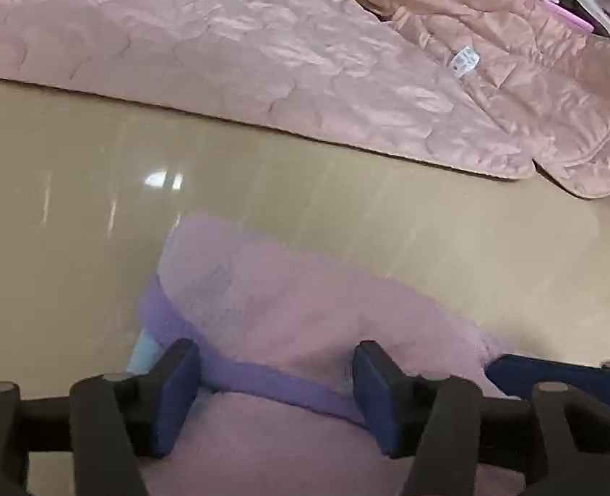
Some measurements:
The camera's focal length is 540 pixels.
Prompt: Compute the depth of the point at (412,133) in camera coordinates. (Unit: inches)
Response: 15.1 inches.

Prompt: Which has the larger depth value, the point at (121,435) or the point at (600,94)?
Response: The point at (600,94).

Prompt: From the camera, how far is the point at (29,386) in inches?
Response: 5.6 inches.

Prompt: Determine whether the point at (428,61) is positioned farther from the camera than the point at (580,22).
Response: No.

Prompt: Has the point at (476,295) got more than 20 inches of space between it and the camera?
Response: No.

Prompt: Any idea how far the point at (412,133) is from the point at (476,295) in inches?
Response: 6.1 inches.

